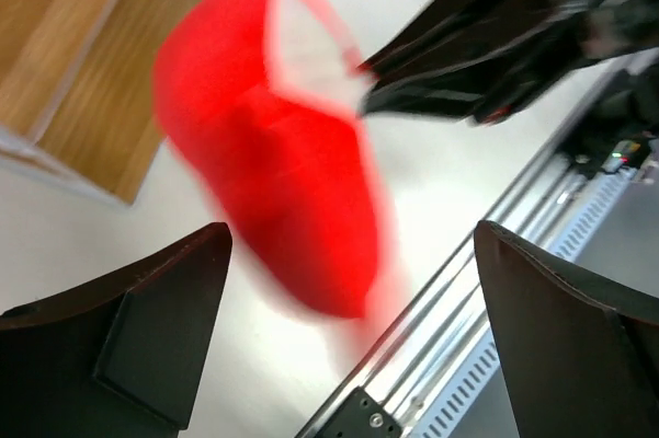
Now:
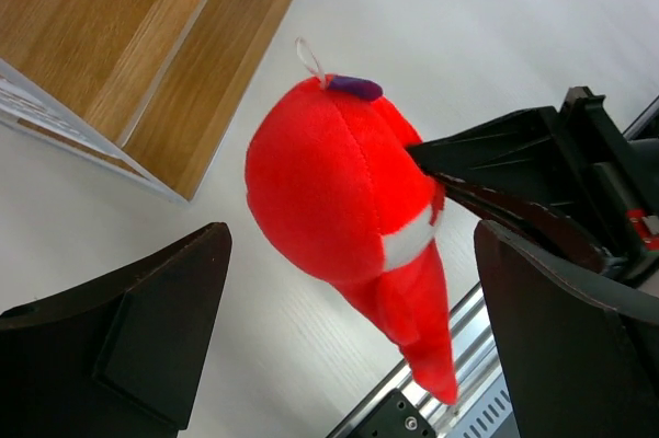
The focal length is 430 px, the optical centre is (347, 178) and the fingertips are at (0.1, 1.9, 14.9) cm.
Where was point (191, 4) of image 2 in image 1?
out of view
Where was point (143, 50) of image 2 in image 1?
[55, 35]
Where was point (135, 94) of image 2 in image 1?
[47, 83]
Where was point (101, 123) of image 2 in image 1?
[8, 115]
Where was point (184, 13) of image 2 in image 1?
out of view
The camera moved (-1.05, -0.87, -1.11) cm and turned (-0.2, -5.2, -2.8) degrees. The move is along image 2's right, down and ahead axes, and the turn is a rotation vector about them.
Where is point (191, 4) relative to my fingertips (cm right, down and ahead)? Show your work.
In image 1: out of view, so can't triangulate
Depth by eye ~ 24.9 cm
Right of the camera ~ -9.2 cm
Down from the camera ~ -10.1 cm
From the fingertips = (right, down, depth) - fingertips = (-9.2, -10.1, 24.9) - (0.1, 1.9, 14.9) = (-9.3, -12.0, 10.0) cm
Between the fingers? no
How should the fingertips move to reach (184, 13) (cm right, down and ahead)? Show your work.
In image 1: out of view, so can't triangulate
Depth by eye ~ 24.7 cm
Right of the camera ~ -9.5 cm
Down from the camera ~ -9.6 cm
From the fingertips = (right, down, depth) - fingertips = (-9.5, -9.6, 24.7) - (0.1, 1.9, 14.9) = (-9.6, -11.5, 9.8) cm
Between the fingers? no
